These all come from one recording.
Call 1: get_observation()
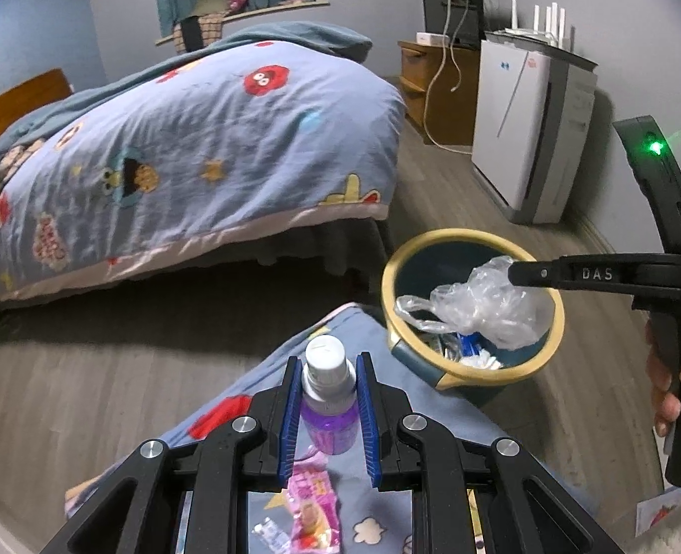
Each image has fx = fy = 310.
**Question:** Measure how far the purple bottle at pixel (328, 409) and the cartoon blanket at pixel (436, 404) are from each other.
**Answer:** 9.5 in

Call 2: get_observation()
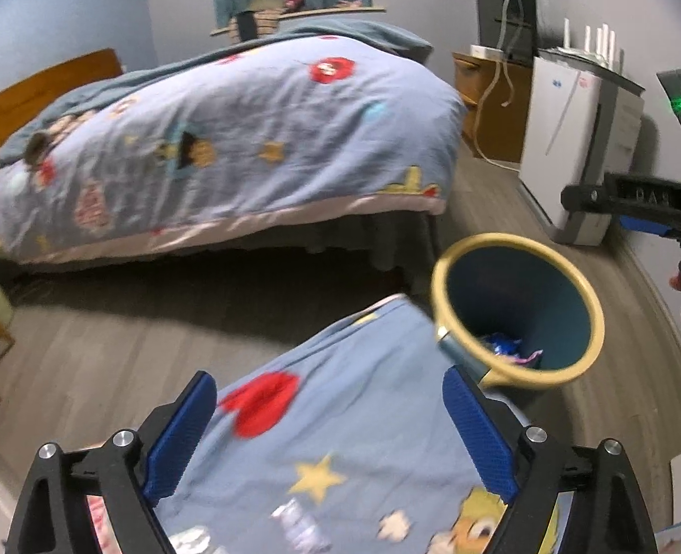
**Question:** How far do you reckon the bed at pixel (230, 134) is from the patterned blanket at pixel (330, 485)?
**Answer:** 21.4 in

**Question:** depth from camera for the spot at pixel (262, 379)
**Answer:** 12.4 in

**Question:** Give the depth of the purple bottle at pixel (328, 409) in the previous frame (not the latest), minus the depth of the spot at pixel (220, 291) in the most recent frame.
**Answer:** -25.9 in

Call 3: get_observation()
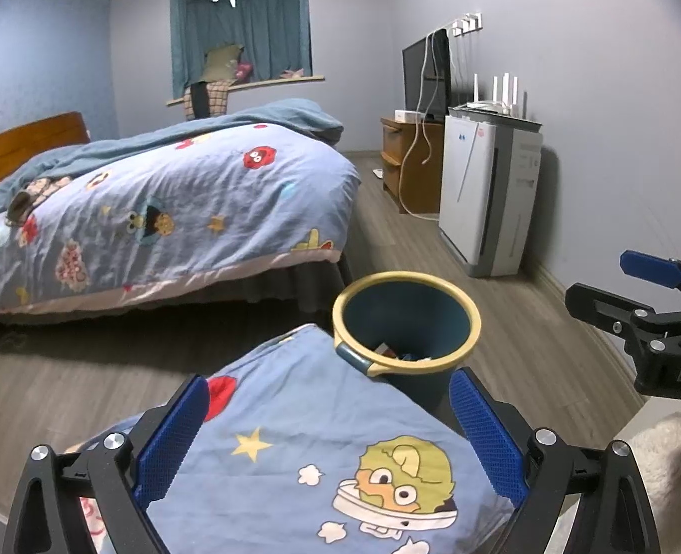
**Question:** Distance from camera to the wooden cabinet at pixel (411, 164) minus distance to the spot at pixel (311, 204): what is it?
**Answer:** 36.1 in

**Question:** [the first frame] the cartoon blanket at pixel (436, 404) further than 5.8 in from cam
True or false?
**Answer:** True

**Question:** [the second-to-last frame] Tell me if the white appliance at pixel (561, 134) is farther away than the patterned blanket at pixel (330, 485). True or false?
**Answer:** True

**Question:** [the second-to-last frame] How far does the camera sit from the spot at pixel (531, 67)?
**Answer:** 37.1 in

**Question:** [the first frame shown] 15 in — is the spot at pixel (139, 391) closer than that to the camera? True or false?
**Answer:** False

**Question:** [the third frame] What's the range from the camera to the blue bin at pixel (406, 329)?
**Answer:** 26.6 in

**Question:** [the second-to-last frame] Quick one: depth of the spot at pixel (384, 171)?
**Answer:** 15.4 in

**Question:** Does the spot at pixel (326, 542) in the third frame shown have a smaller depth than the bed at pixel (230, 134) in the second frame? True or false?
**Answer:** True

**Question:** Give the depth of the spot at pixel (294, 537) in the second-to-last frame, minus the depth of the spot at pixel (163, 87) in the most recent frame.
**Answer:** -86.6 in

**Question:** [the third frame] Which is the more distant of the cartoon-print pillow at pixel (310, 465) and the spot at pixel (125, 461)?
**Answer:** The cartoon-print pillow at pixel (310, 465)

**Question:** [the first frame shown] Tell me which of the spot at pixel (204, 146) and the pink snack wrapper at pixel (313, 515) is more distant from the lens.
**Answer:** The spot at pixel (204, 146)

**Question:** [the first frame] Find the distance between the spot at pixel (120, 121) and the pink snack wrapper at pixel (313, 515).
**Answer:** 27.9 in

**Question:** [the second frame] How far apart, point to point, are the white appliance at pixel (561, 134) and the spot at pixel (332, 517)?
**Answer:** 42.3 in

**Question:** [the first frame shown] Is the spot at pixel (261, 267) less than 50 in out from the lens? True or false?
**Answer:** True

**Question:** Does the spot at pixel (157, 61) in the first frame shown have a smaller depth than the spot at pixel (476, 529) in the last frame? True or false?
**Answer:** False

